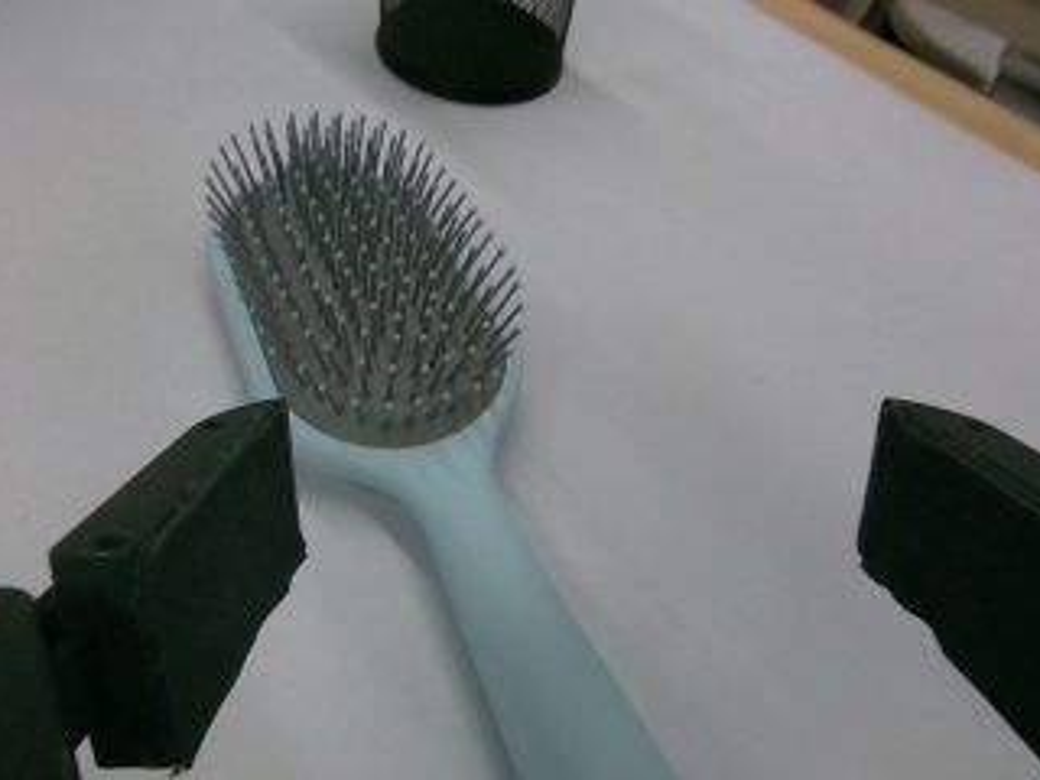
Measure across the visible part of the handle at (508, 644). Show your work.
Real span ≈ 2.5 cm
Opposite edges: (474, 665), (566, 609)
Apparent span = √((566 − 474)² + (665 − 609)²) = 108 px
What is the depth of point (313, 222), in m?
0.20
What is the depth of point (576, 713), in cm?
15.1
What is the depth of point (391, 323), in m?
0.18
